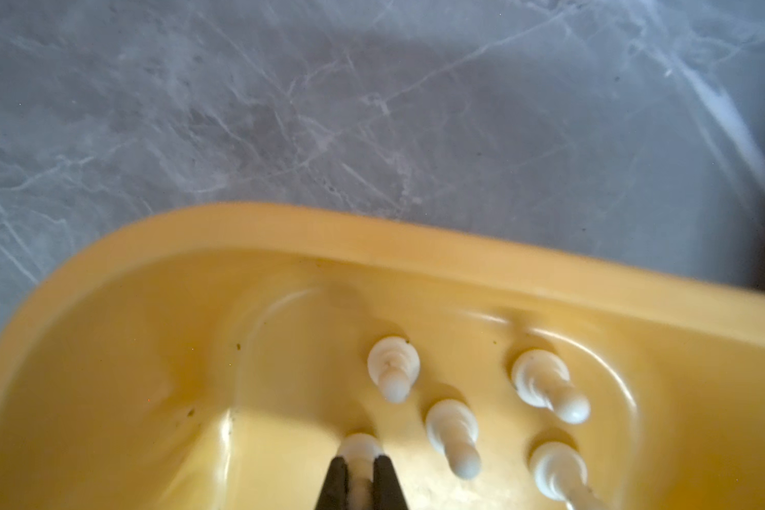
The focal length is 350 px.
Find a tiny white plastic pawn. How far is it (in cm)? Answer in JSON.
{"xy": [539, 374], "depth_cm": 9.8}
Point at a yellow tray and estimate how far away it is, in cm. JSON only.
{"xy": [172, 391], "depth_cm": 9.5}
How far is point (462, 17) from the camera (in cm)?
10.1
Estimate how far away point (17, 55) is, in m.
0.12
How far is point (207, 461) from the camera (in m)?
0.12
